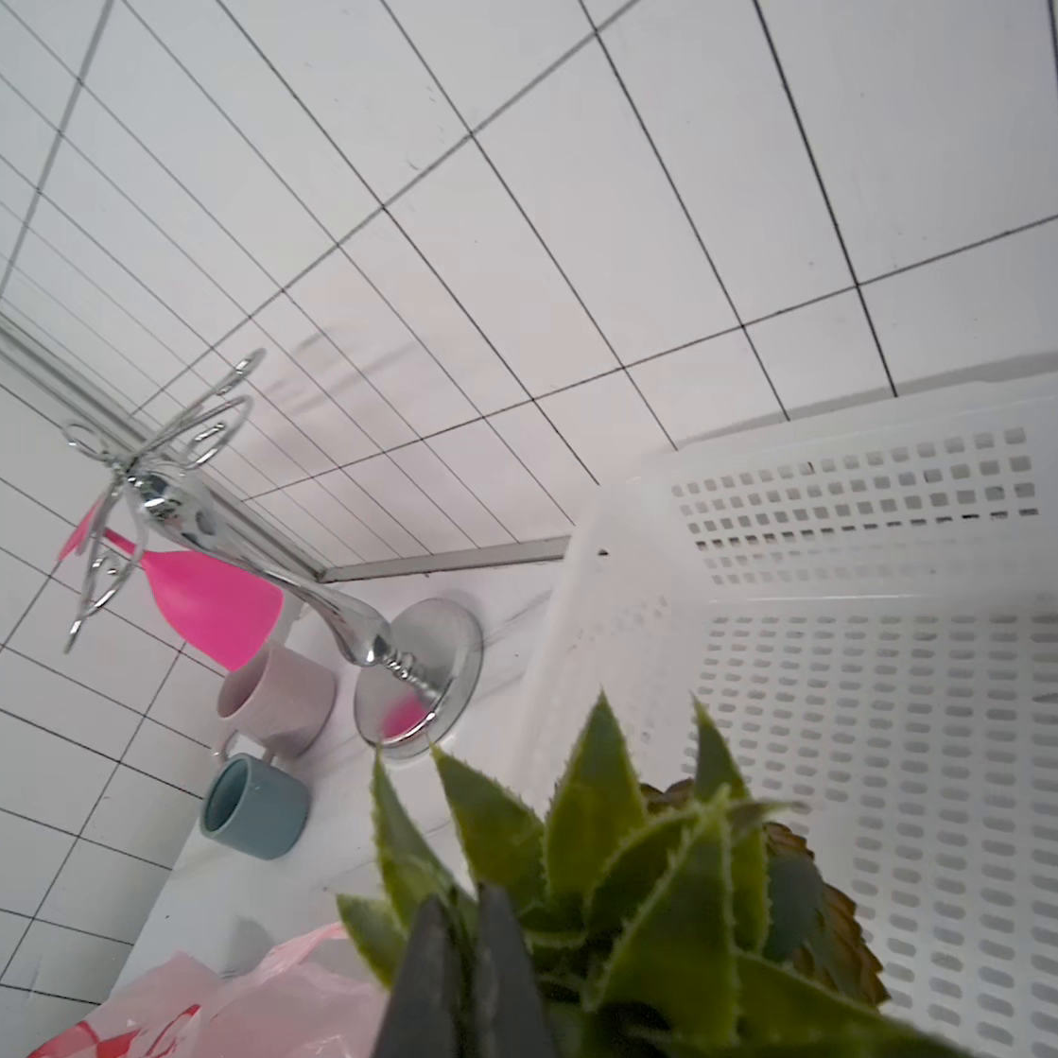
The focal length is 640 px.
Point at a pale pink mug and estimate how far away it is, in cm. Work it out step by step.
Pixel: (278, 695)
Endpoints: (216, 701), (332, 707)
Apparent size = √((332 − 216)² + (707 − 701)²) = 116 px
True size ≈ 12.3 cm
Depth = focal length × true size / apparent size = 640 × 12.3 / 116 = 67.9 cm
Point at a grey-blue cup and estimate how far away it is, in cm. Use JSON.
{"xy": [253, 813], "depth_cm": 57.4}
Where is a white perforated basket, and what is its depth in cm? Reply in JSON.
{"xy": [934, 584], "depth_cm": 33.2}
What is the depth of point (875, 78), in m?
0.240
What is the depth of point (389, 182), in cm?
36.3
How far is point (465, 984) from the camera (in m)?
0.076
